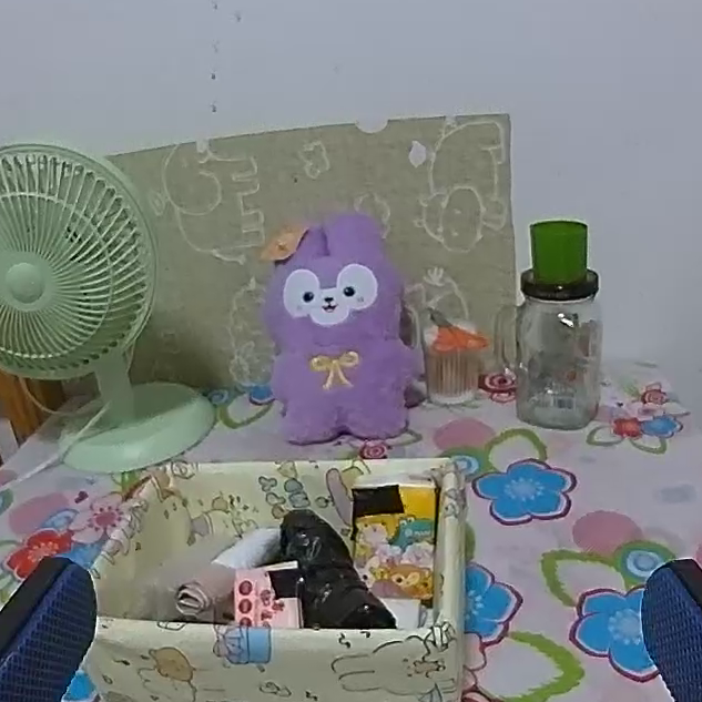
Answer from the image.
Looking at this picture, how long is the purple plush toy at pixel (x=332, y=311)?
[A] 5.4 cm [B] 10.9 cm [C] 22.1 cm
[C]
Width of the purple plush toy at pixel (x=332, y=311) please.
[A] 8.1 cm [B] 12.5 cm
[B]
distance the pale fabric box at pixel (x=196, y=681) and the purple plush toy at pixel (x=332, y=311)
[A] 118.4 cm [B] 23.0 cm [C] 39.7 cm [D] 68.6 cm
[C]
